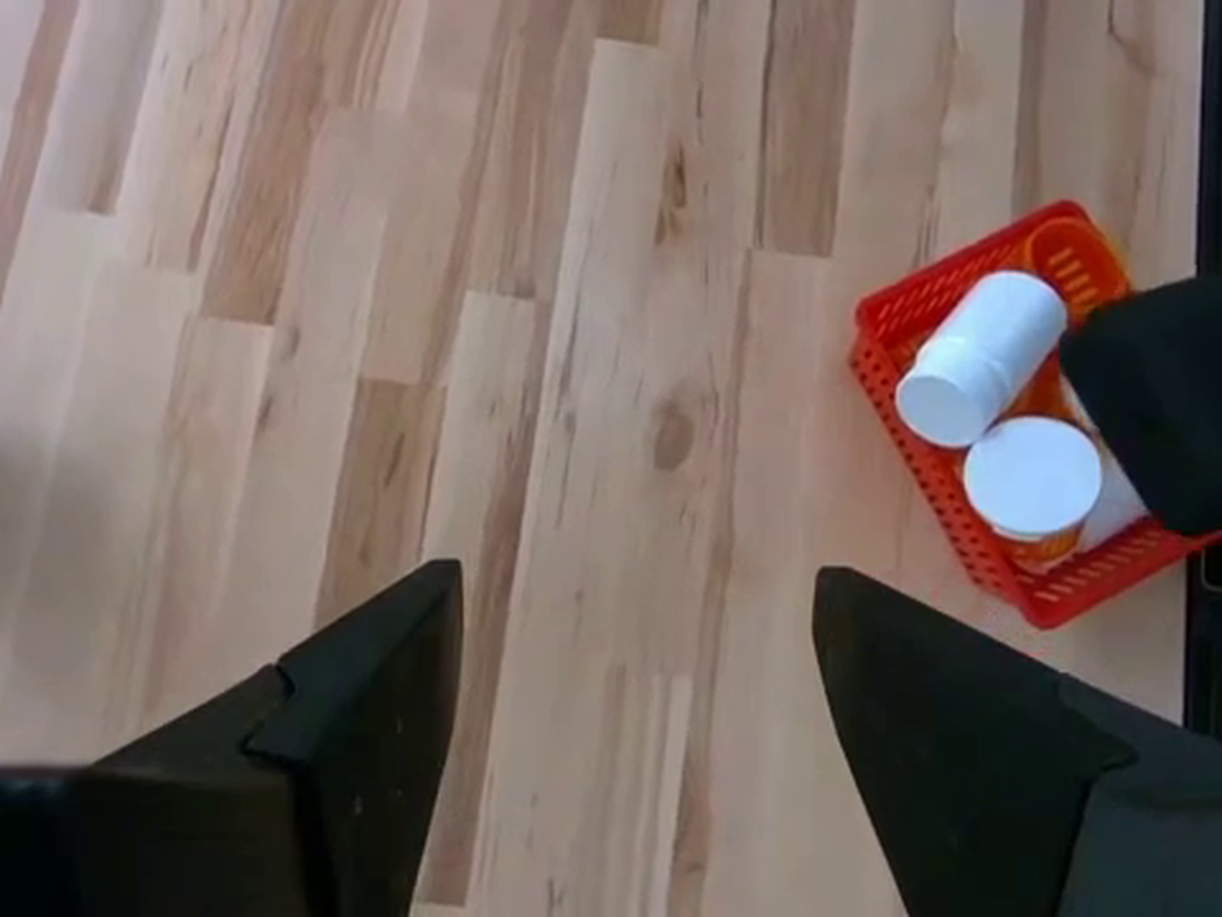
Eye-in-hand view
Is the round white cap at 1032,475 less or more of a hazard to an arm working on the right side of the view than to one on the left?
more
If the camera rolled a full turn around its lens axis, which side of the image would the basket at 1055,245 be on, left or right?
right
